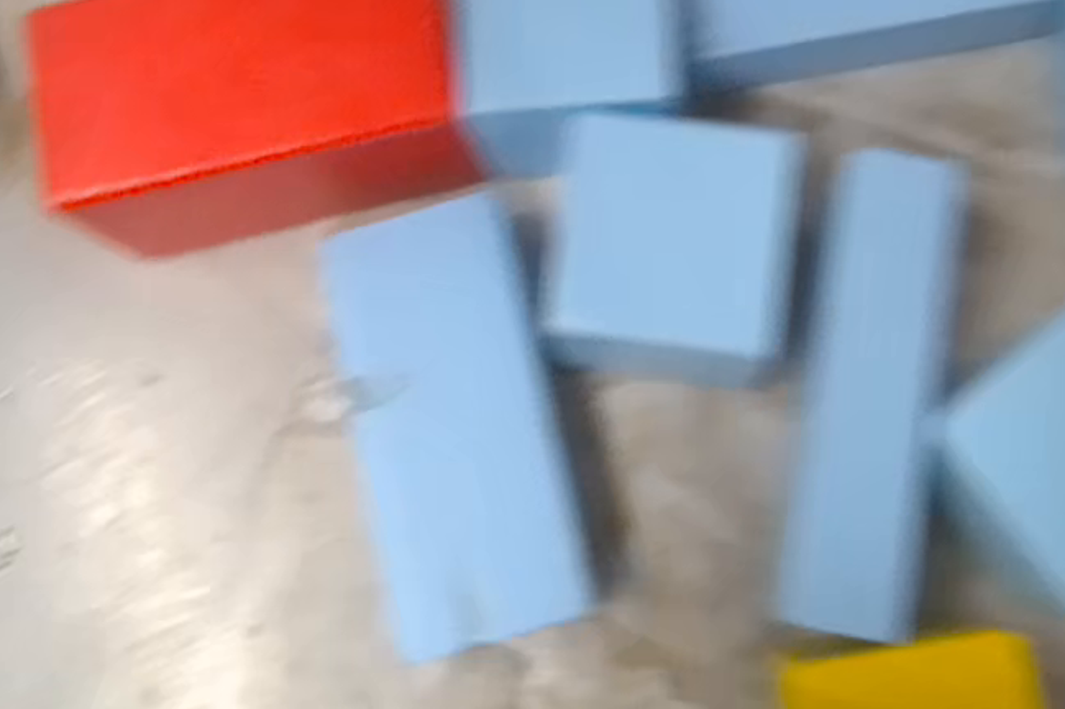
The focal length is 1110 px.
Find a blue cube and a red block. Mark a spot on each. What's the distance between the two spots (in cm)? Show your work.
Blue cube: at (668, 292), depth ≈ 14.6 cm
Red block: at (242, 94), depth ≈ 15.4 cm
Difference in the image plane ≈ 6.4 cm
Depth difference = 15.4 − 14.6 = 0.8 cm
Total distance = √(difference in the image plane² + depth difference²) = √(6.4² + 0.8²) = 6.4 cm
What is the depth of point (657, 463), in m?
0.172
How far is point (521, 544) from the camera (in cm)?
15.6
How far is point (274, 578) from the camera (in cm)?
17.2
